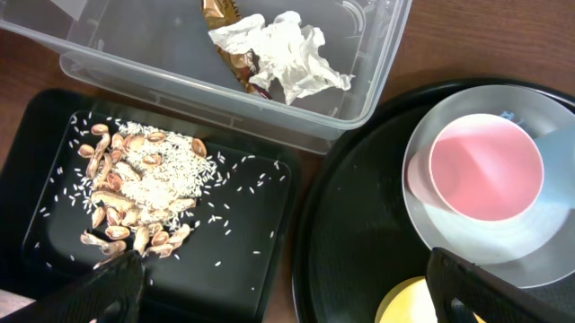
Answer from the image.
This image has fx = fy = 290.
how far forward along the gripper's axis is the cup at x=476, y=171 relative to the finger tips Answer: Around 0.156 meters forward.
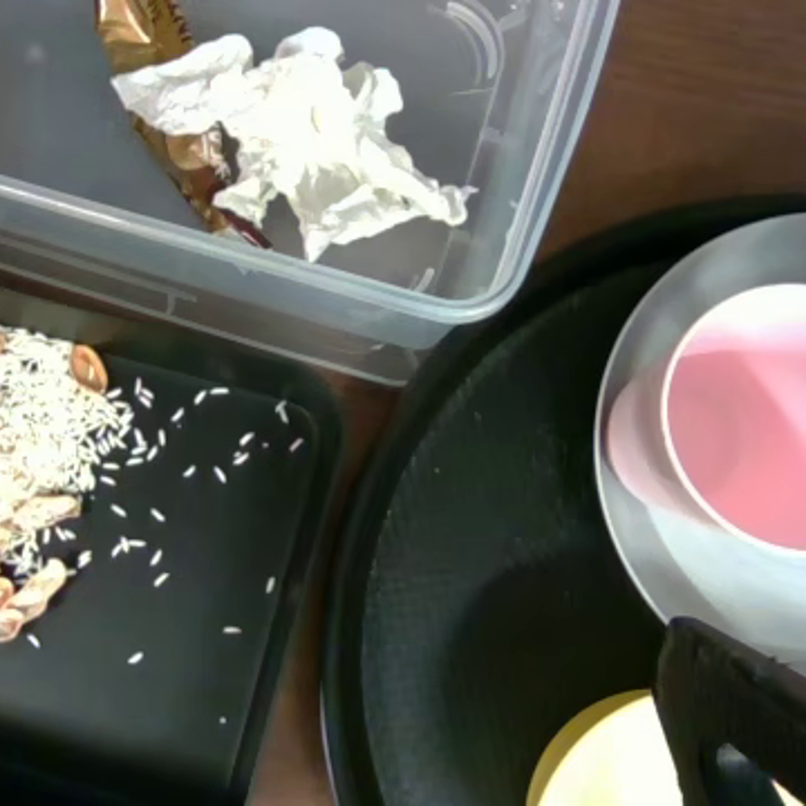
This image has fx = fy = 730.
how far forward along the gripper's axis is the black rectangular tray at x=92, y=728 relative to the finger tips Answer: Around 0.125 meters forward.
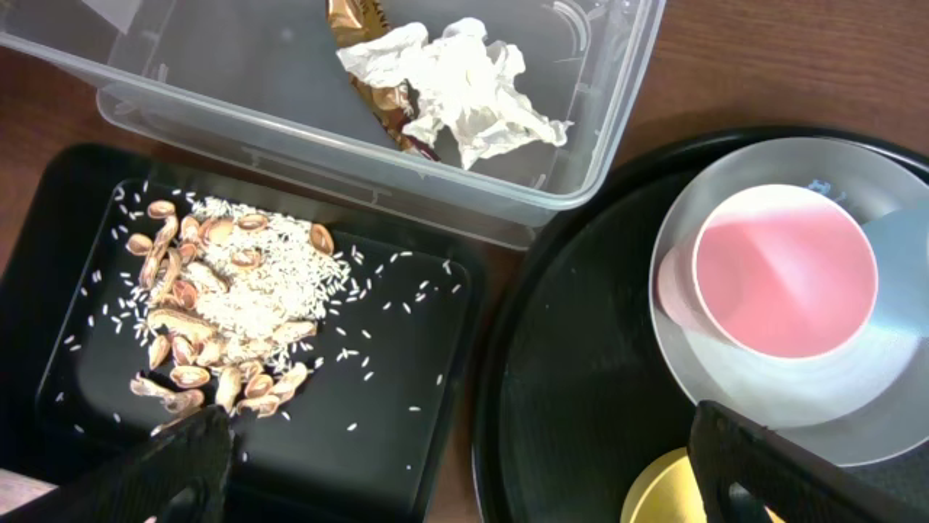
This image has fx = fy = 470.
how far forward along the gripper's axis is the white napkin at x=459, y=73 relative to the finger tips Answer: Around 0.218 meters forward.
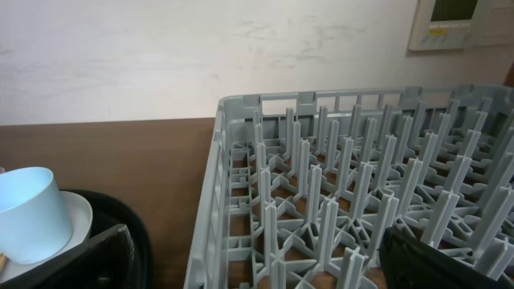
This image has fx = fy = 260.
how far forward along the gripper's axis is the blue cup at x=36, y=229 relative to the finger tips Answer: Around 0.125 meters forward.
